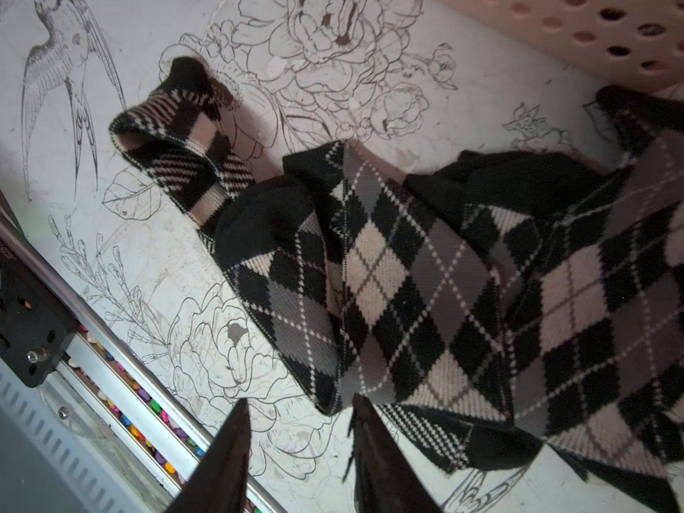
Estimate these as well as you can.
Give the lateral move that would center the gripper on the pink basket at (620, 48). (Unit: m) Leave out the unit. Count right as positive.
+0.139

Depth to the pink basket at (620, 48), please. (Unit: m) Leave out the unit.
0.126

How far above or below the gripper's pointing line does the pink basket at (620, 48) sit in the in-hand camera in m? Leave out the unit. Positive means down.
-0.106

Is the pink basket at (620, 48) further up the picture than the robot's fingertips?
yes

